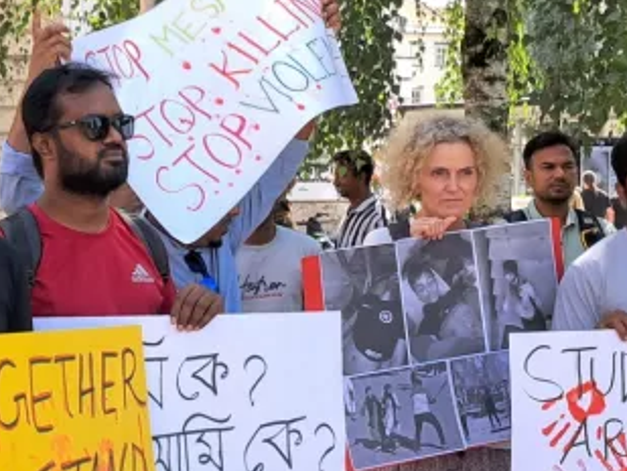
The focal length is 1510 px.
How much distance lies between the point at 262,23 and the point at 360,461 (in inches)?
51.4

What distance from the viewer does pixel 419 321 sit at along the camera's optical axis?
4.18 metres

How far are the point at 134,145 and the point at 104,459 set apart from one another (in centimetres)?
130

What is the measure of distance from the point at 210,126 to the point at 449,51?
5.86m

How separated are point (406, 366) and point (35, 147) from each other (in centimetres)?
125

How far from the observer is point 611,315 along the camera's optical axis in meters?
3.89

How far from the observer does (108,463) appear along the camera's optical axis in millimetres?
3118

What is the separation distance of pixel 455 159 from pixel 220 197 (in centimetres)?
64

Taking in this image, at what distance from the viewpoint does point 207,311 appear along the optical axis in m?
3.53

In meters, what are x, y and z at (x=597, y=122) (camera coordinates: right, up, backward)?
(1.26, 0.51, -6.93)

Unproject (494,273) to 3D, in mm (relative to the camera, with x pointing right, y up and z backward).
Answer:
(493, -103, -4235)

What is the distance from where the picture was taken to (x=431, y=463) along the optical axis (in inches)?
165

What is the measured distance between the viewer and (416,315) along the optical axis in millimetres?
4183

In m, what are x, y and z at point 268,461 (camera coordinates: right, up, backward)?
(-0.11, -0.56, -3.73)

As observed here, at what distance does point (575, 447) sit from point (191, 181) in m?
1.22

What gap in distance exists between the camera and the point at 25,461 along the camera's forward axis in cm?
290

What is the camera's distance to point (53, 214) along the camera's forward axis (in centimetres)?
348

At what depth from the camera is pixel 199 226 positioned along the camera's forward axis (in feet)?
13.2
